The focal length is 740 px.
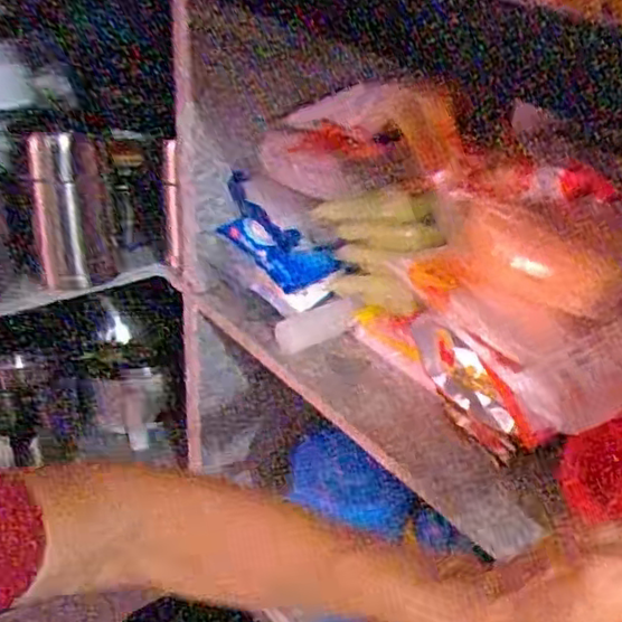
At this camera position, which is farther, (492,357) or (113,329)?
(113,329)

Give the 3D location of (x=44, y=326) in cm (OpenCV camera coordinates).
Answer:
(-41.1, 2.3, 115.5)

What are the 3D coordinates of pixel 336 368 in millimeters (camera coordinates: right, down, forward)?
(27, 61, 772)

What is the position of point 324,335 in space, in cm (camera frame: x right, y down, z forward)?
(1.5, 2.6, 78.6)

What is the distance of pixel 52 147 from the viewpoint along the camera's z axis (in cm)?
79.3

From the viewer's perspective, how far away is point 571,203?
2.121ft

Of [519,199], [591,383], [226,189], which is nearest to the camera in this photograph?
[591,383]

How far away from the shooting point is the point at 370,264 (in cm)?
76.4

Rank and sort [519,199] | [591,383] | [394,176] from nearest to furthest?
[591,383]
[519,199]
[394,176]

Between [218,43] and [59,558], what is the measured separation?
535 mm

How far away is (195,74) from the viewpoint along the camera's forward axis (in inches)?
32.28

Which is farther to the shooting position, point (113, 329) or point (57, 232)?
point (113, 329)

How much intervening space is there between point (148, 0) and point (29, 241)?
0.952ft

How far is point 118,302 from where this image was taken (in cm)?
117.5

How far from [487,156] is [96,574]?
0.478m

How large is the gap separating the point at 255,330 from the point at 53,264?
0.249 metres

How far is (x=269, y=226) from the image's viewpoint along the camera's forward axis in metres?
0.812

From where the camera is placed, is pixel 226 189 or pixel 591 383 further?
pixel 226 189

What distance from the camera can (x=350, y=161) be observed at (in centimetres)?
74.8

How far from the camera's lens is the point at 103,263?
35.30 inches

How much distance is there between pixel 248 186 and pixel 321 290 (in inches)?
5.58

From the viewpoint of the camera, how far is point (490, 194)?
0.669 metres

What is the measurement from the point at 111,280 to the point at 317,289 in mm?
268
